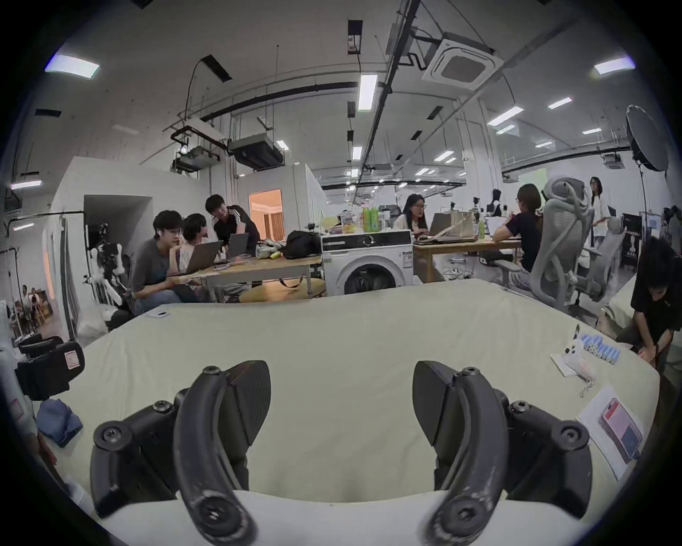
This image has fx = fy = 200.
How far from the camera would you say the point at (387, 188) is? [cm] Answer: 738.6 centimeters
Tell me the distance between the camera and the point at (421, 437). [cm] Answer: 22.4 centimeters
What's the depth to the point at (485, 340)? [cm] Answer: 42.8 centimeters
